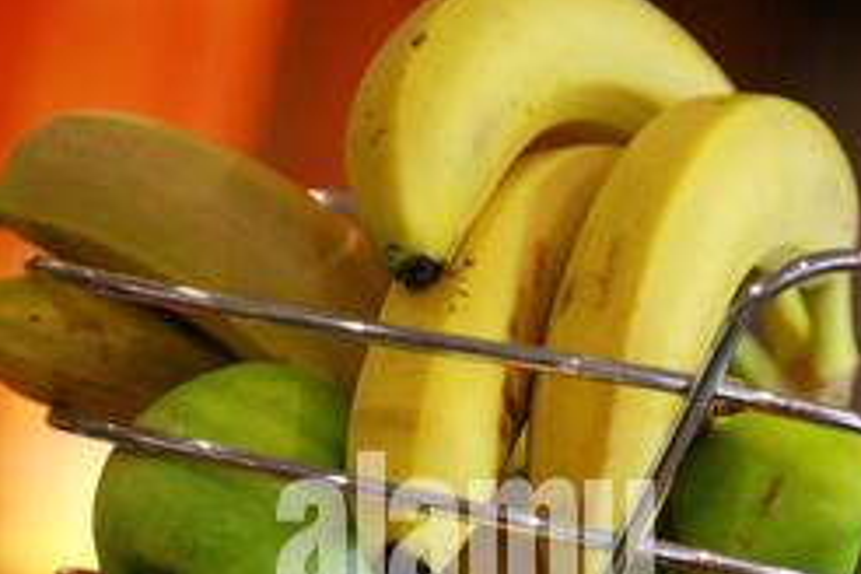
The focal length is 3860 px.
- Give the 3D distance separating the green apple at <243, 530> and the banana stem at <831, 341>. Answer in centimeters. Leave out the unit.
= 20.2
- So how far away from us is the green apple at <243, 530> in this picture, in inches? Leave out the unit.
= 36.6
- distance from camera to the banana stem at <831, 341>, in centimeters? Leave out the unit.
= 105.1
